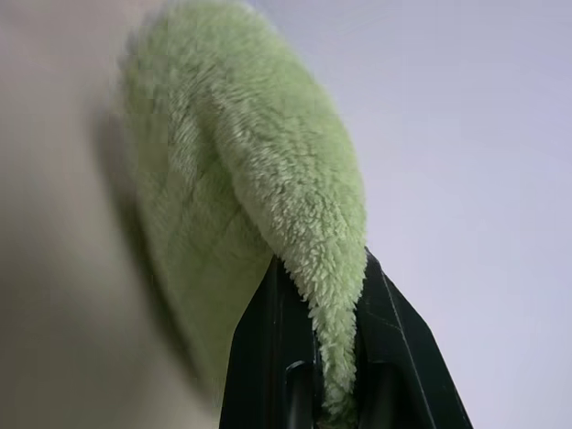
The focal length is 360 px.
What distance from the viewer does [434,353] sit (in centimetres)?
6.2

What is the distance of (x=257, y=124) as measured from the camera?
75 mm

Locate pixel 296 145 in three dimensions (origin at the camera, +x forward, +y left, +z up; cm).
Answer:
(7.2, -0.2, 1.4)

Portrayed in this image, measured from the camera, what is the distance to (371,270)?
6.9 cm

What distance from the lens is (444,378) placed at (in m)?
0.059

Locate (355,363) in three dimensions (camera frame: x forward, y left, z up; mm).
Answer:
(63, -12, -26)

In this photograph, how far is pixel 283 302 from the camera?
0.064 meters

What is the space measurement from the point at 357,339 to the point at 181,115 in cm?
6.6

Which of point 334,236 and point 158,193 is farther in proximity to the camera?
point 158,193

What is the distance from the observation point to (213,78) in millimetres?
84

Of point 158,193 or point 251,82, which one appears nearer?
point 251,82

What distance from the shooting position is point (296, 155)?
0.071m

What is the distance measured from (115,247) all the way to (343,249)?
0.370 ft

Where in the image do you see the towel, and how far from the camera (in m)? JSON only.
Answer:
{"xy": [239, 180], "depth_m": 0.075}

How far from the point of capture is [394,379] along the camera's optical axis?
0.058m

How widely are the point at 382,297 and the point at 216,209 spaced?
4.8cm
